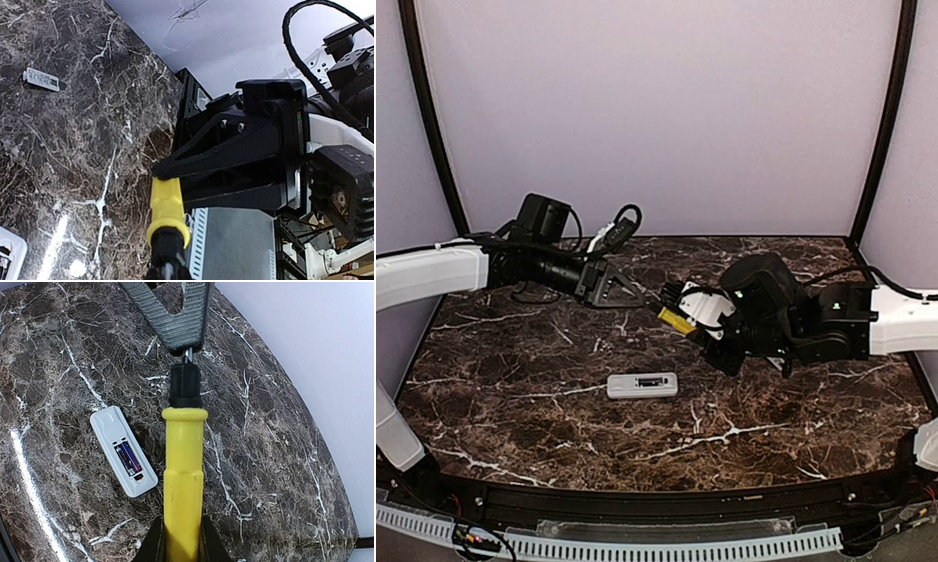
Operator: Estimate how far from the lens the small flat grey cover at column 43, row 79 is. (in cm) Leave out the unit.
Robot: 34.6
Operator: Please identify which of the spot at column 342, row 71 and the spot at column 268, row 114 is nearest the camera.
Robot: spot at column 268, row 114
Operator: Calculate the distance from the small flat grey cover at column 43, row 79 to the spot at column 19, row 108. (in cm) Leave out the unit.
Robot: 6.0
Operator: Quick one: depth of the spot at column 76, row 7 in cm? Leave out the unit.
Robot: 47.0
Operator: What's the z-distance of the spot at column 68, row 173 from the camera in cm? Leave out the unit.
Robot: 33.8
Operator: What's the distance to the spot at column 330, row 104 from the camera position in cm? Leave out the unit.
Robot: 20.1
